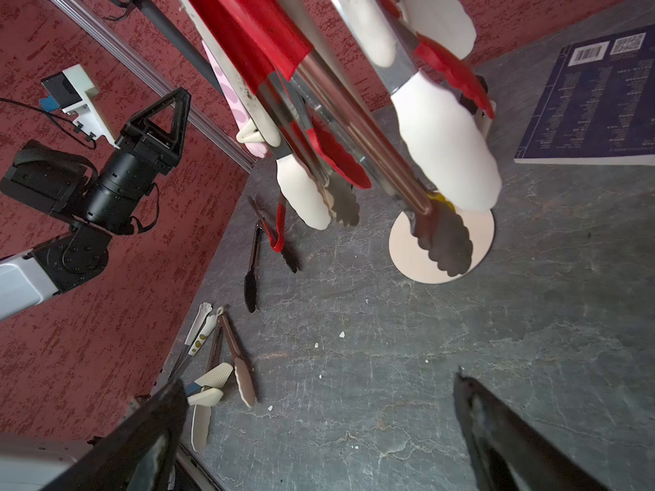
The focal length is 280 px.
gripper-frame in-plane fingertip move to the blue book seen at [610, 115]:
right: 32.9 cm, up: 6.7 cm
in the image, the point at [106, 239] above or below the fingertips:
above
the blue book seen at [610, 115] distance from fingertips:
43.6 cm
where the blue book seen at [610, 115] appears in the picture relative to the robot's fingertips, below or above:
above
